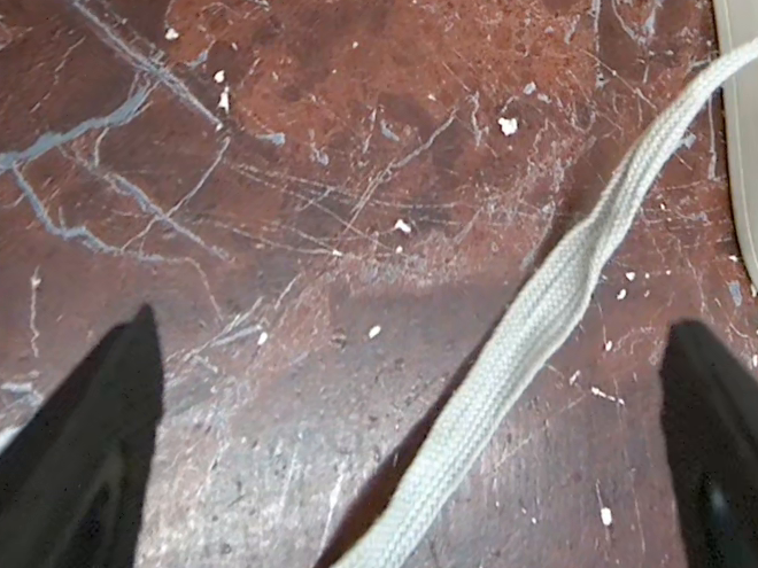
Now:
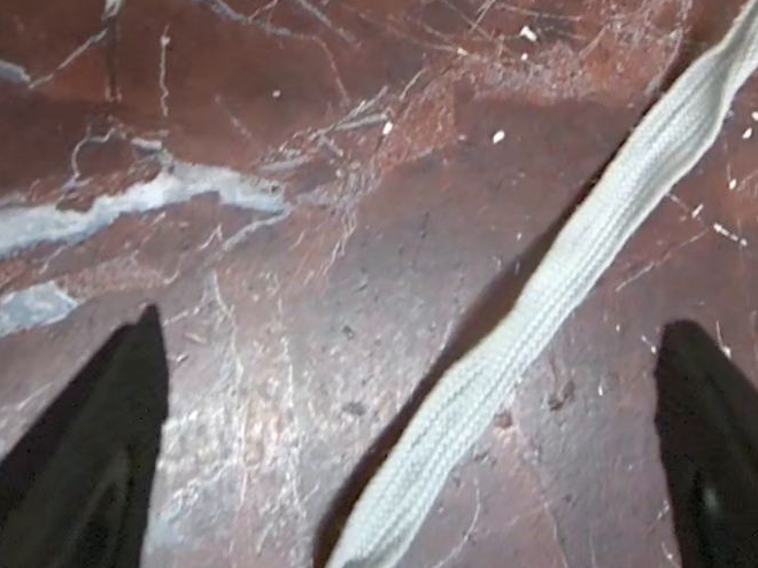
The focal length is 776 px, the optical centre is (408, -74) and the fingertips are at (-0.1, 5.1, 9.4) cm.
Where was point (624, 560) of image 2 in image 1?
out of view
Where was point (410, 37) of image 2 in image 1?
[284, 245]
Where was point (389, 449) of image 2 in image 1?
out of view
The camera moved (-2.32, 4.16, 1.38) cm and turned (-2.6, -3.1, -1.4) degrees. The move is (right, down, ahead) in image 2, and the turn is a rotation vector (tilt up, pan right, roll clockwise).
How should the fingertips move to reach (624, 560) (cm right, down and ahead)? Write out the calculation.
Match in image 1: out of view, so can't triangulate
Depth ≈ 20.6 cm
Right of the camera ≈ 5.8 cm
Down from the camera ≈ 15.8 cm
From the fingertips = (right, down, depth) - fingertips = (5.8, 15.8, 20.6) - (-0.1, 5.1, 9.4) = (5.9, 10.7, 11.2) cm
Would the fingertips close on that exact spot? no
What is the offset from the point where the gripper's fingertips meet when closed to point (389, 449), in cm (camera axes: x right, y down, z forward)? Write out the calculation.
Match in image 1: out of view, so can't triangulate
Depth ≈ 18.3 cm
Right of the camera ≈ -0.5 cm
Down from the camera ≈ 11.6 cm
From the fingertips = (right, down, depth) - fingertips = (-0.5, 11.6, 18.3) - (-0.1, 5.1, 9.4) = (-0.4, 6.5, 8.9) cm
Would the fingertips close on that exact spot? no
